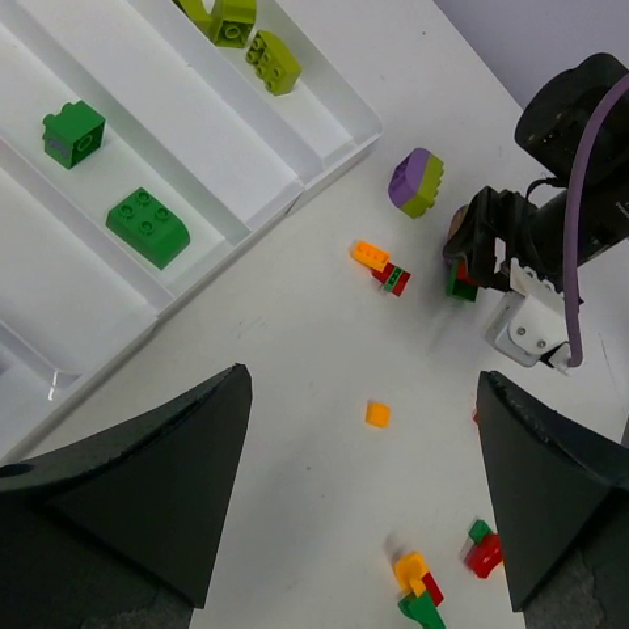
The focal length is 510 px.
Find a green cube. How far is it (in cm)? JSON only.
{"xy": [274, 62], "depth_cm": 46.1}
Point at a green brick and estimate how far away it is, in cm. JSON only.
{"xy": [140, 219], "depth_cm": 34.8}
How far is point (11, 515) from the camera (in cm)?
5.6
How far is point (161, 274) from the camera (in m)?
0.362
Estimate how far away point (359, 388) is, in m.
0.425
